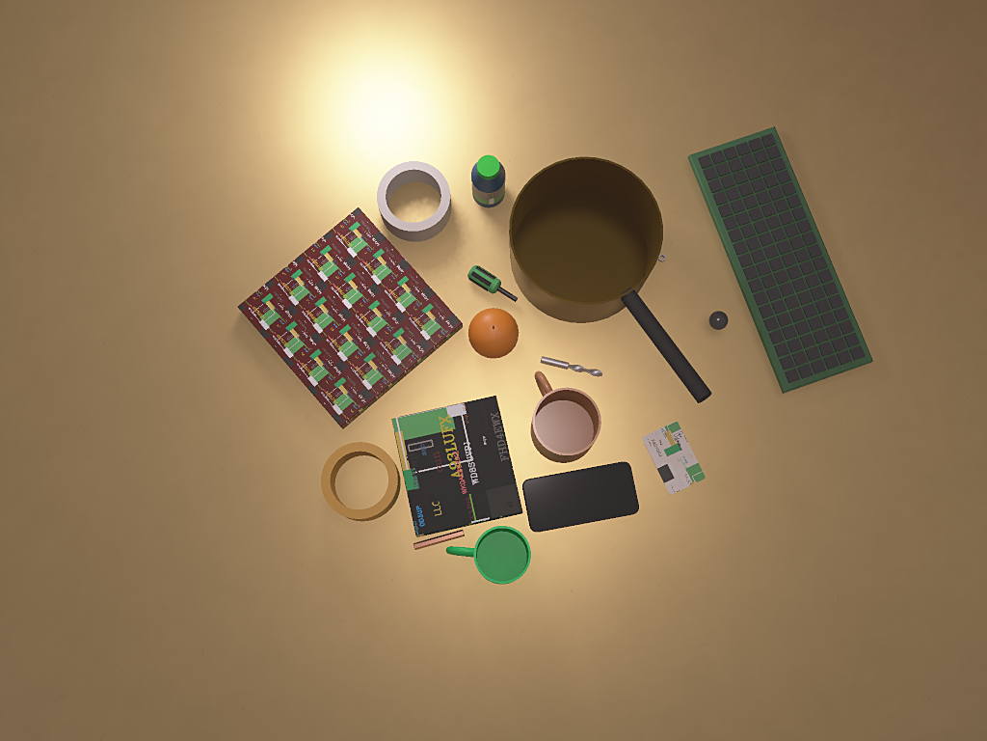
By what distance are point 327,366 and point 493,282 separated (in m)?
0.252

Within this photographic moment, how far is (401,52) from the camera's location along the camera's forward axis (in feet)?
5.483

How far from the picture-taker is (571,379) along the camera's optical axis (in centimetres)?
158.0

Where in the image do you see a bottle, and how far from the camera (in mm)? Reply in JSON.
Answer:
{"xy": [488, 181], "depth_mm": 1544}

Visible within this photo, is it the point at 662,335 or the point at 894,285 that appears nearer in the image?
the point at 662,335

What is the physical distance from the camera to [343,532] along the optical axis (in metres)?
1.541

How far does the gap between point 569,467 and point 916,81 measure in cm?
74.9

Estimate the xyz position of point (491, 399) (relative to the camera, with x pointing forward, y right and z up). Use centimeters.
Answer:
(154.6, -0.3, -3.9)

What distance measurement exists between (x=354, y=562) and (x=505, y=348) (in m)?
0.347

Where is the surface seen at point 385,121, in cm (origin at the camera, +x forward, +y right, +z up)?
(165.1, -15.4, 35.5)

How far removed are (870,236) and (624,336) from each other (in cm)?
37.5

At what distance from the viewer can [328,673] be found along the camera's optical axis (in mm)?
1507

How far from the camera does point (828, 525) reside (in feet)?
5.062

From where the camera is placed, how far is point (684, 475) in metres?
1.555

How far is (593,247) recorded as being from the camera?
1612 millimetres

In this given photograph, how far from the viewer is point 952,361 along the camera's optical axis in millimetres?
1585

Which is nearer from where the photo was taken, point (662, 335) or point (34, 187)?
point (662, 335)
